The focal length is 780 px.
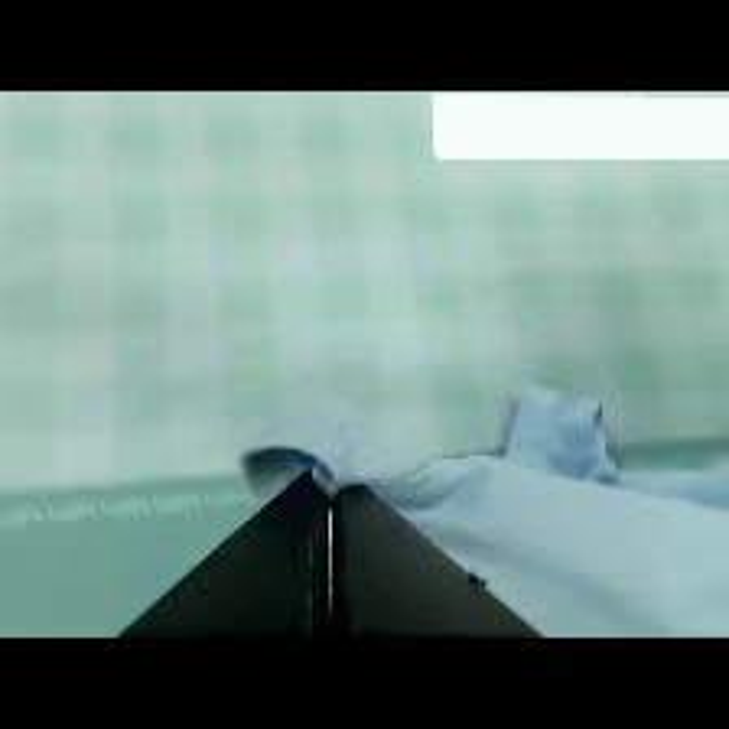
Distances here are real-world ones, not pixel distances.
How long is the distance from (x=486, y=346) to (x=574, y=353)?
0.074m

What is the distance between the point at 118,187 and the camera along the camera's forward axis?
61.9 centimetres

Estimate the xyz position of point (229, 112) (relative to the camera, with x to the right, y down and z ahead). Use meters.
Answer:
(-0.093, -0.224, 0.659)

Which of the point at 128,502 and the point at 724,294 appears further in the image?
the point at 724,294

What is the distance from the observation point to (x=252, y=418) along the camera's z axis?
0.573 metres

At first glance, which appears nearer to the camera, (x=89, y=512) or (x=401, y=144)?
(x=89, y=512)

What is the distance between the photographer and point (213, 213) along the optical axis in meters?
0.625

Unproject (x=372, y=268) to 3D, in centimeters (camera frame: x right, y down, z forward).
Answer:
(2.7, -8.8, 63.3)

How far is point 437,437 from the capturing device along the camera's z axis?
591mm

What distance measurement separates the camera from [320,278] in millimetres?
623

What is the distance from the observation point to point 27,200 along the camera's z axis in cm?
60.4

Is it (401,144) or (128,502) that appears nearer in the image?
(128,502)

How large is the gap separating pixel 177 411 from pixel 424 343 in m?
0.198

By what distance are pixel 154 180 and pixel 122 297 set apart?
106 mm

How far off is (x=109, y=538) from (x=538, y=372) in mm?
348

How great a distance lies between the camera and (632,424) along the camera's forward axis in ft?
2.044

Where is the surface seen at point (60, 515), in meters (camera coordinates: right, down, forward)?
(-0.189, 0.094, 0.529)

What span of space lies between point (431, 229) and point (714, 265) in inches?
10.07

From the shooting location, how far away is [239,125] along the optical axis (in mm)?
656

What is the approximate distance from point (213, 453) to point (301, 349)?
0.344ft

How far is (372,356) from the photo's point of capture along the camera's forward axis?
60.6 cm
